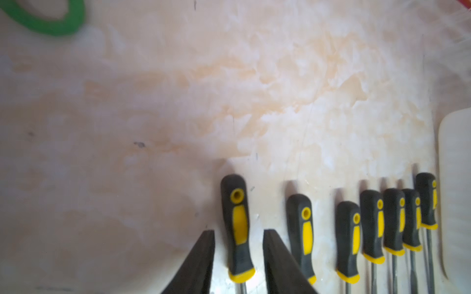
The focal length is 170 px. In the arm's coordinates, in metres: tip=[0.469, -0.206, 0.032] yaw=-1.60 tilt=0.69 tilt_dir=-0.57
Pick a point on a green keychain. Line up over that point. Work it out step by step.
Green keychain: pixel (64, 27)
Where the gripper would land: (235, 235)
Error right in the image ≈ -0.090 m
Error up in the image ≈ 0.105 m
Image right, in the arm's axes = (cos(yaw), sin(yaw)) = (cos(-1.60), sin(-1.60)) = (-0.029, -1.000)
Image up, in the arm's axes = (-sin(yaw), cos(yaw)) = (1.000, -0.029)
Move = error right * image right + error up * image up = -0.090 * (-0.029, -1.000) + 0.105 * (1.000, -0.029) = (0.108, 0.087) m
New position = tip + move = (0.469, -0.206) + (0.108, 0.087) = (0.577, -0.119) m
Length of the move = sqrt(0.108^2 + 0.087^2) = 0.139 m
Lined up before moving (within 0.02 m)? 0.139 >= 0.02, so no
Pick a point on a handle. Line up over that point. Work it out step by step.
Handle: pixel (233, 183)
Where the gripper would land: (235, 235)
Error right in the image ≈ -0.002 m
Error up in the image ≈ 0.029 m
Image right, in the arm's axes = (cos(yaw), sin(yaw)) = (cos(-1.60), sin(-1.60)) = (-0.029, -1.000)
Image up, in the arm's axes = (-sin(yaw), cos(yaw)) = (1.000, -0.029)
Move = error right * image right + error up * image up = -0.002 * (-0.029, -1.000) + 0.029 * (1.000, -0.029) = (0.029, 0.001) m
New position = tip + move = (0.469, -0.206) + (0.029, 0.001) = (0.498, -0.205) m
Length of the move = sqrt(0.029^2 + 0.001^2) = 0.029 m
Lined up before moving (within 0.02 m)? 0.029 >= 0.02, so no
